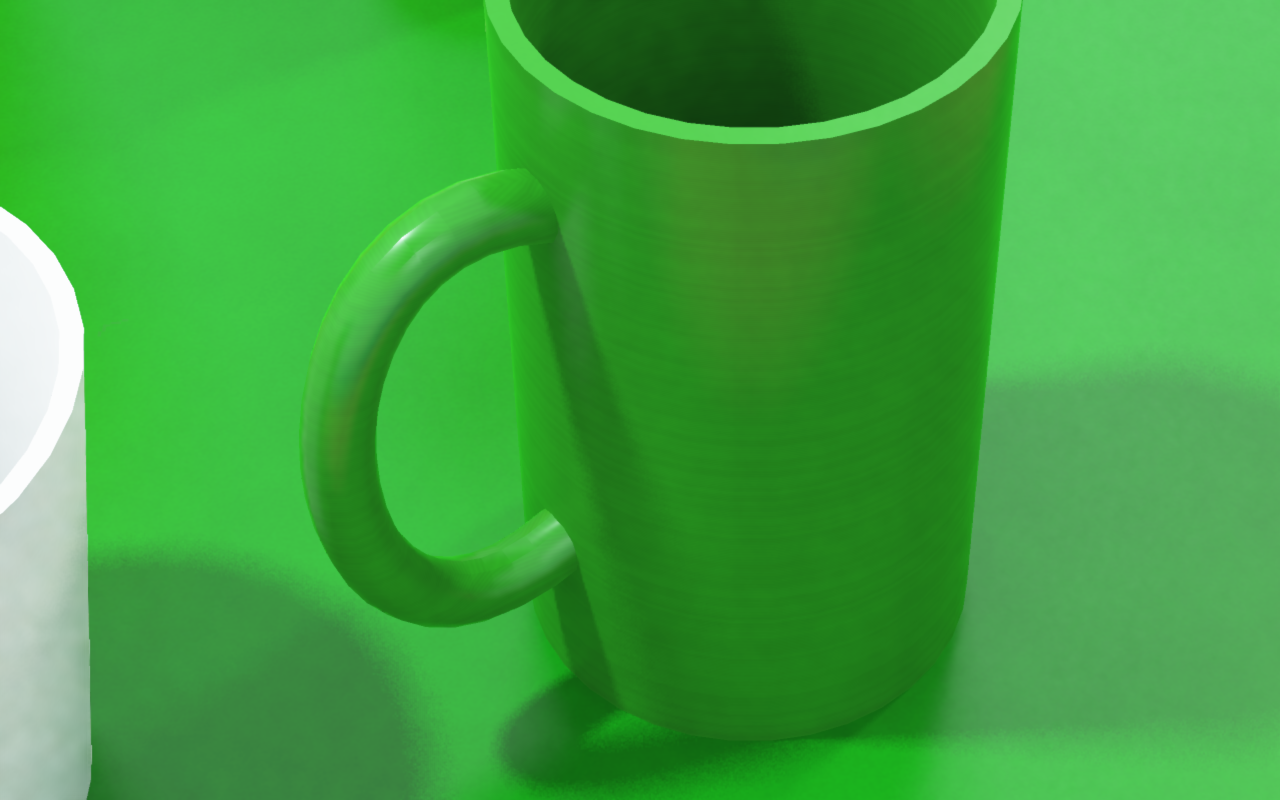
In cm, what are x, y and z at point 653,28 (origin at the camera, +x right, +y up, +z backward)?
(0.2, 5.2, -38.4)

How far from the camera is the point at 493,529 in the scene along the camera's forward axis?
1.412 ft

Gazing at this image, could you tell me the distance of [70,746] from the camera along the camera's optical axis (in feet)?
1.23

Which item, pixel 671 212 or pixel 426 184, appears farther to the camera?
pixel 426 184

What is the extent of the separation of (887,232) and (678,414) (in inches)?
1.53

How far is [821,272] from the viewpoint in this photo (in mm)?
334

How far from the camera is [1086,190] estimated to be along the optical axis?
484 millimetres

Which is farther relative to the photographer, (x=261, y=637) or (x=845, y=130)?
(x=261, y=637)

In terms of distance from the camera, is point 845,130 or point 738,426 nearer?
point 845,130

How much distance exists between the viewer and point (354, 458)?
0.35 metres

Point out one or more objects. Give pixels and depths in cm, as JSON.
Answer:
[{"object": "mug", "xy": [708, 349], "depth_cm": 34.3}]

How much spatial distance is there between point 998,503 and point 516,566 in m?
0.09

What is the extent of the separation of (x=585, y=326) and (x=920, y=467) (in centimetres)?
5.3

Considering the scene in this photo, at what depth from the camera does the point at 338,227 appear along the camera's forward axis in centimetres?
48.1

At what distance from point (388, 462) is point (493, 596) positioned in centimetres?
6.4

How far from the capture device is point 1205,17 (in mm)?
517

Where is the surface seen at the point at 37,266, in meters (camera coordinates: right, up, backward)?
(-0.078, 0.017, -0.352)

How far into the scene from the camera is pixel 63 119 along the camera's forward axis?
0.50 m
